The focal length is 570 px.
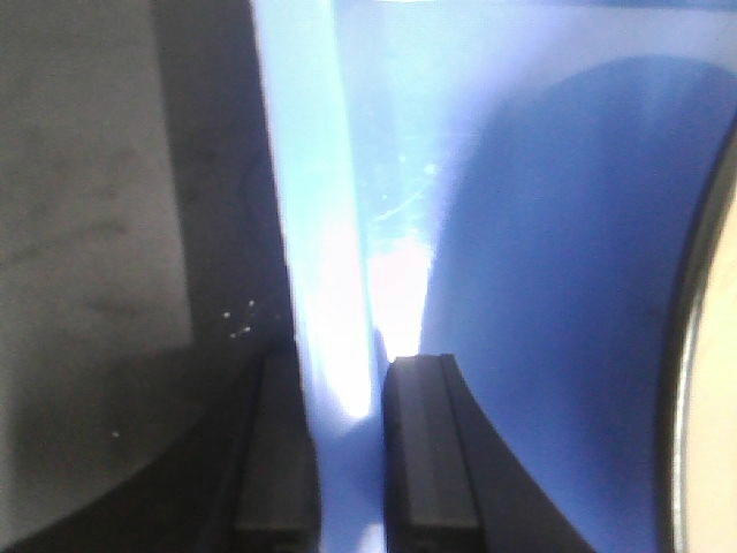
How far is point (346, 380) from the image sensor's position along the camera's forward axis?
97 mm

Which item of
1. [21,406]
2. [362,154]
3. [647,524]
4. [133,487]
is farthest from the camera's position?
[647,524]

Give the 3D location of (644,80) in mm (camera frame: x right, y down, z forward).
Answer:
(80, -48, 159)

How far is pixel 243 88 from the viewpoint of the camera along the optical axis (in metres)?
0.120

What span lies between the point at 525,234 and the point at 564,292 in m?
0.022

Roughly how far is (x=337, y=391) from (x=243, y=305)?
0.121 ft

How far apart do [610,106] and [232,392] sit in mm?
119

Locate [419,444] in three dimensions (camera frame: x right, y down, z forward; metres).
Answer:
(0.010, 0.028, 0.084)

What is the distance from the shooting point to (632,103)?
0.511 feet

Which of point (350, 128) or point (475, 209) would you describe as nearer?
point (475, 209)

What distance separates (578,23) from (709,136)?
0.067m

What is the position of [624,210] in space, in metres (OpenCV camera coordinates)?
(0.073, -0.012, 0.155)

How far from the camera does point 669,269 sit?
0.173 metres

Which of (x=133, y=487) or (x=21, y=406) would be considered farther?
(x=21, y=406)

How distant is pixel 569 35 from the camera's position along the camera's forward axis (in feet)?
0.455

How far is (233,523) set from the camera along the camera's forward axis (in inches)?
2.84

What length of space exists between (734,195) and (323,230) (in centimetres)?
7.4

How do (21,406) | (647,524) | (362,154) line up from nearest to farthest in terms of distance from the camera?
(21,406)
(362,154)
(647,524)

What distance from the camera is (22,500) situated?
0.382 feet

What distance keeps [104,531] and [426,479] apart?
0.040 m

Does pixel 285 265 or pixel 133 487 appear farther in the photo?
pixel 285 265

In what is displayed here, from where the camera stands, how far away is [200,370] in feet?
0.402

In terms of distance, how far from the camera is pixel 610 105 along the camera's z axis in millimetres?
149
